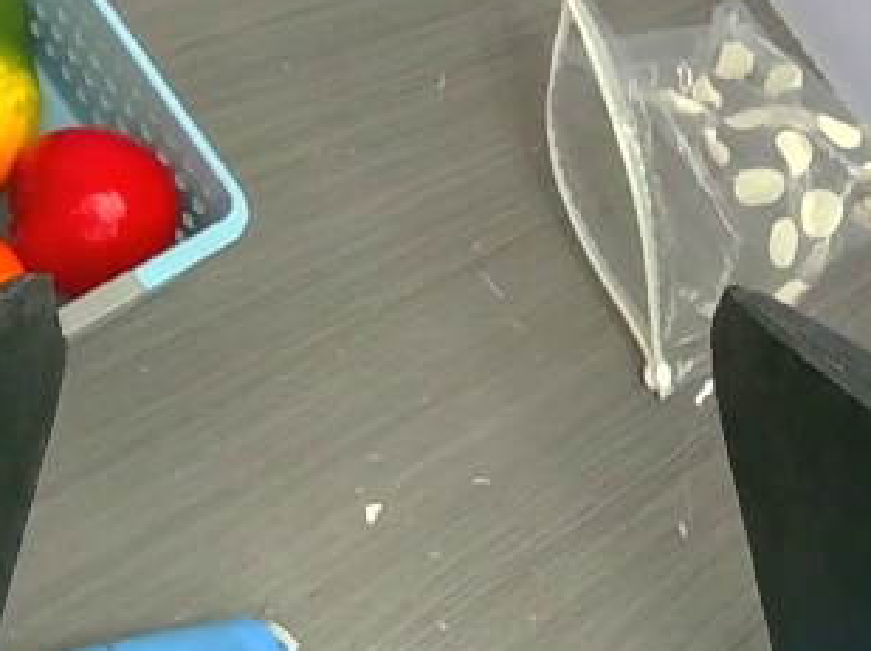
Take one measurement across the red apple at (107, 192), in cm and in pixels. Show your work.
Actual size ≈ 7.3 cm
Opposite edges: (11, 240), (162, 165)
Size in pixels = √((162 − 11)² + (240 − 165)²) = 169 px
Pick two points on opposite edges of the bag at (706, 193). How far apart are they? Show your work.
Actual size ≈ 22.2 cm
Opposite edges: (561, 18), (795, 300)
Size in pixels = √((795 − 561)² + (300 − 18)²) = 366 px
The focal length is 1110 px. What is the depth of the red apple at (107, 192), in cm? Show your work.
Distance from the camera = focal length × actual size ÷ size in pixels = 1110 × 7.3 ÷ 169 = 47.9 cm
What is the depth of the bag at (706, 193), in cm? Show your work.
Distance from the camera = focal length × actual size ÷ size in pixels = 1110 × 22.2 ÷ 366 = 67.3 cm
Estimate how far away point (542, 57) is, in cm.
74.5
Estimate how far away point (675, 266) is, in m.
0.644
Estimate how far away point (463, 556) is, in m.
0.553
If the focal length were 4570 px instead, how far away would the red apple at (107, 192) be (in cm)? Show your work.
Distance from the camera = focal length × actual size ÷ size in pixels = 4570 × 7.3 ÷ 169 = 197.4 cm
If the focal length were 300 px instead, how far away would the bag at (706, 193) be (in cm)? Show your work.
Distance from the camera = focal length × actual size ÷ size in pixels = 300 × 22.2 ÷ 366 = 18.2 cm
